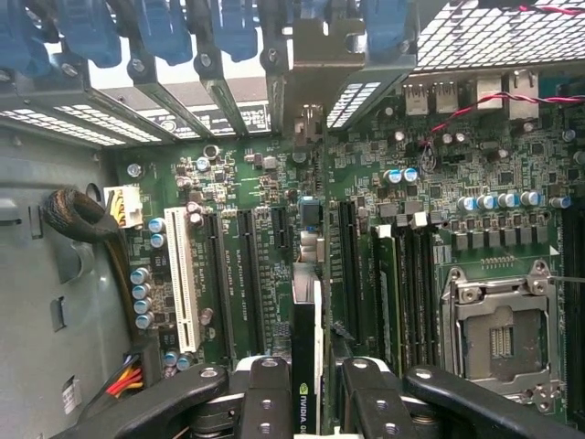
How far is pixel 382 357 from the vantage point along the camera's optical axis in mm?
226

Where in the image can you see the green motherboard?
(266, 183)

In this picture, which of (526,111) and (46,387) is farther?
(526,111)

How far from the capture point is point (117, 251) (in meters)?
0.212

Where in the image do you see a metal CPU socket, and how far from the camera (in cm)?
[498,334], 23.0 cm

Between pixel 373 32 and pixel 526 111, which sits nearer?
pixel 373 32

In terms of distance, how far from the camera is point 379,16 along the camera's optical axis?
3.80 inches

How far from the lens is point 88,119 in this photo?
5.63 inches

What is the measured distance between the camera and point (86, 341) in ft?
0.597

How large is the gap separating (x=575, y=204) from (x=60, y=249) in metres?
0.295

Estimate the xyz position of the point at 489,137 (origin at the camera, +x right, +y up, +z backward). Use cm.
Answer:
(12.3, 5.3, -22.2)

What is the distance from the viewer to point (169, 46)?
0.098 metres

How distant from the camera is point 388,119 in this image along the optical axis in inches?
8.56

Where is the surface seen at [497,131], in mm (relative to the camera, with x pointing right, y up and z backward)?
(128, 57, -222)

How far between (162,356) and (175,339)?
0.013m

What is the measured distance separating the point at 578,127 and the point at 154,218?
0.270 m

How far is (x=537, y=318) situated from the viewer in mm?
231

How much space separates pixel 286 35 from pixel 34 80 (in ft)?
0.252

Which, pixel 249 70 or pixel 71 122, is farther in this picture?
pixel 71 122

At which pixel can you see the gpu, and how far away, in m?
(303, 343), 0.120 m
